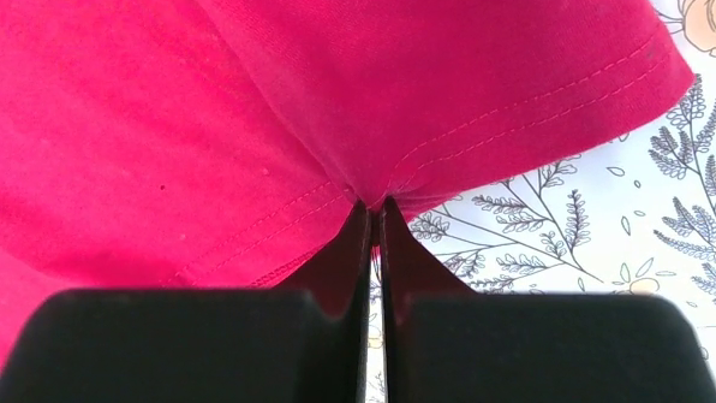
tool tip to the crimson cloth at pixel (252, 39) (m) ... 0.062
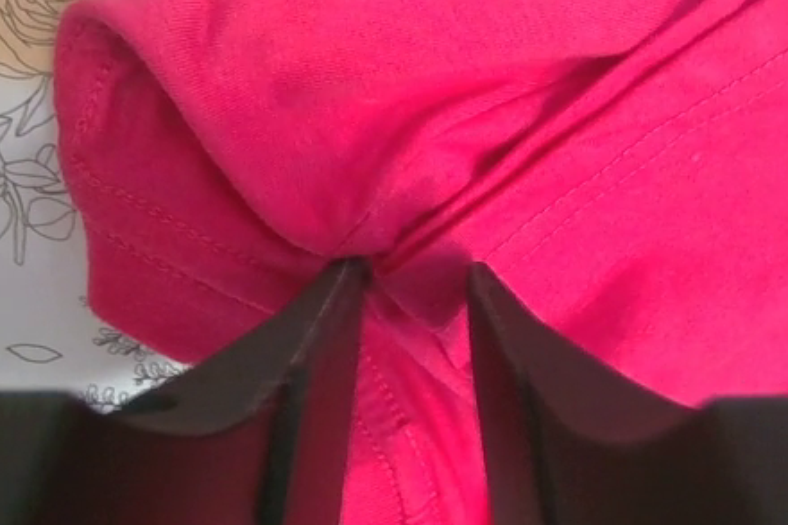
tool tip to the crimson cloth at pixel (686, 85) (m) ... 0.072
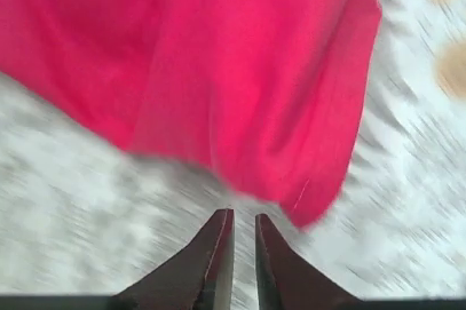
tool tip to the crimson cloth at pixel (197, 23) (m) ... 0.135
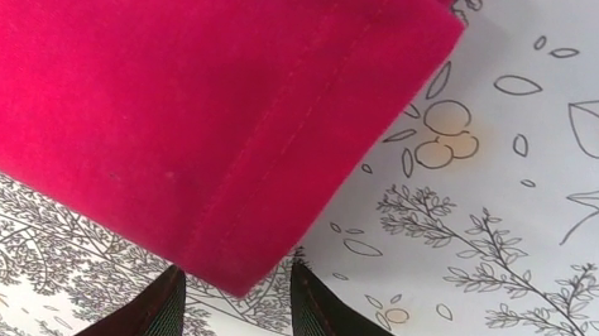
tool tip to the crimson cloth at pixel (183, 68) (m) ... 0.071
